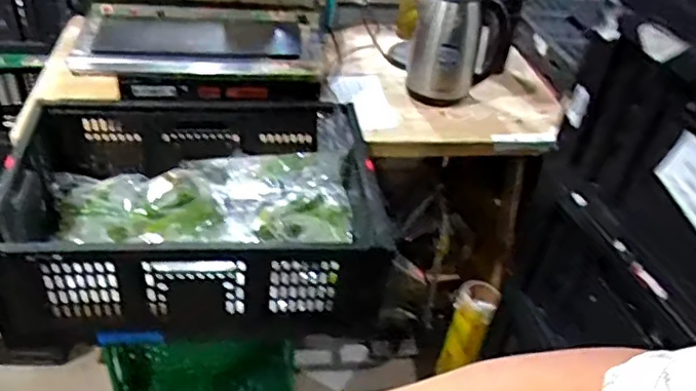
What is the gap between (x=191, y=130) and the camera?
1.13 m

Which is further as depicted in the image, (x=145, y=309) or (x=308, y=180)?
(x=308, y=180)

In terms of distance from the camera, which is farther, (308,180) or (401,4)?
(401,4)

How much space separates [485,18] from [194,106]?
0.63m

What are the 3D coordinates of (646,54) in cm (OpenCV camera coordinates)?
(28.5, -13.5, 59.5)

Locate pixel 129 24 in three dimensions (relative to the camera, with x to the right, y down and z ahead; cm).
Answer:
(-42.0, -33.0, 115.1)

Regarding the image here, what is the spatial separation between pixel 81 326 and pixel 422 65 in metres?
0.86

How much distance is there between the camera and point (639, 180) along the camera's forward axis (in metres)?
0.62

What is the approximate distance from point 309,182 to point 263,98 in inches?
7.16

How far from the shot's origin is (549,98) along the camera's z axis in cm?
137.3

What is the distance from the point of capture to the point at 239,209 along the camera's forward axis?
119.7cm

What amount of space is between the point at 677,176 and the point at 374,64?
90.7cm

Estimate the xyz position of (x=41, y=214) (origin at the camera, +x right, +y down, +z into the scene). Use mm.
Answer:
(-534, 34, 1037)

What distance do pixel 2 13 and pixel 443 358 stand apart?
1.33 metres

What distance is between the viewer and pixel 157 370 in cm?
144.7

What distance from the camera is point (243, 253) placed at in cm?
87.1

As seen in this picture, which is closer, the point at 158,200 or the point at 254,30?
the point at 158,200

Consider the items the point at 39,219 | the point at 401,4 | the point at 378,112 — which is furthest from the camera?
the point at 401,4

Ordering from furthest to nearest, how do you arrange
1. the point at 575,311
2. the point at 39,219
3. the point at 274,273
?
the point at 39,219, the point at 274,273, the point at 575,311

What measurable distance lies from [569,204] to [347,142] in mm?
468

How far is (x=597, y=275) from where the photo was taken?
27.52 inches

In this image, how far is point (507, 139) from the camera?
127.2 centimetres

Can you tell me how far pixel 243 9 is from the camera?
3.851 ft
